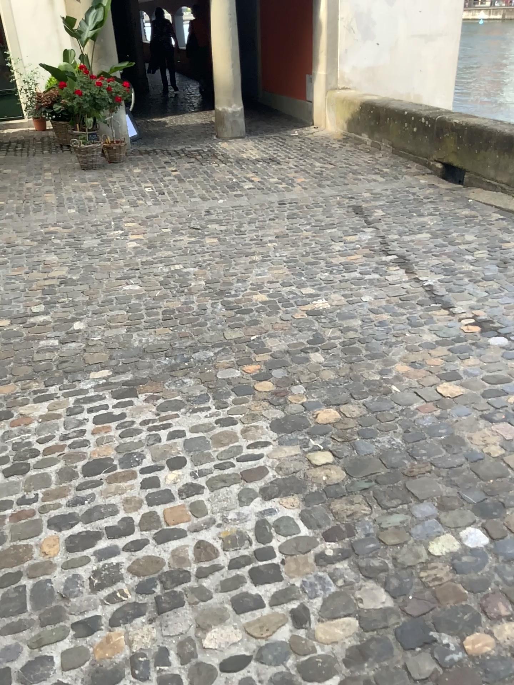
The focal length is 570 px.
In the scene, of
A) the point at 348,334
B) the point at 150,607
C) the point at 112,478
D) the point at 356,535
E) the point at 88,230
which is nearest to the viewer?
the point at 150,607

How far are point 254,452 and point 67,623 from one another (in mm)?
920

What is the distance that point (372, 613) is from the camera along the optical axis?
5.37ft

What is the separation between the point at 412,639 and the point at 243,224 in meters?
3.82

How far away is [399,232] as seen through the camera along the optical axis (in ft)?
15.4

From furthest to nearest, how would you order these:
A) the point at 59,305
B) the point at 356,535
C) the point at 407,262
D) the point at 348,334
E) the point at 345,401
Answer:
the point at 407,262 > the point at 59,305 > the point at 348,334 > the point at 345,401 > the point at 356,535

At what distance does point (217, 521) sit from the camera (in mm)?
1952

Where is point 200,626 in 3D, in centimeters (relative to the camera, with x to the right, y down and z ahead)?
(-16, 83, 161)

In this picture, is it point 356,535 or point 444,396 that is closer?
point 356,535

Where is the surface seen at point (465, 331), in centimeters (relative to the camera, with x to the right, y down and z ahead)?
(117, -2, 316)

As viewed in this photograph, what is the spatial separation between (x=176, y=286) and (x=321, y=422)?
1.69 m

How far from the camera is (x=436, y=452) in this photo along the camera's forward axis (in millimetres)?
2262

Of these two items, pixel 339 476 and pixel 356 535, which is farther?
pixel 339 476

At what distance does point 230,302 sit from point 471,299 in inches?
59.3

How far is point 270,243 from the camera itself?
4492 mm

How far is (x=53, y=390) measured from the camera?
2.68 meters

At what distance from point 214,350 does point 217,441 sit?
2.46ft

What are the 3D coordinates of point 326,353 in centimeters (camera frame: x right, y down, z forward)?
(37, 9, 296)

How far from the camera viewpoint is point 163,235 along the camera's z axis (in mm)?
4672

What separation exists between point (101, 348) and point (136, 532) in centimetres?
135

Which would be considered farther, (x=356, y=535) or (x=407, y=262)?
(x=407, y=262)

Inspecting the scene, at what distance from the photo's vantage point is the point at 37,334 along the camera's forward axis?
319 cm

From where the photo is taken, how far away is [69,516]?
1.97 metres
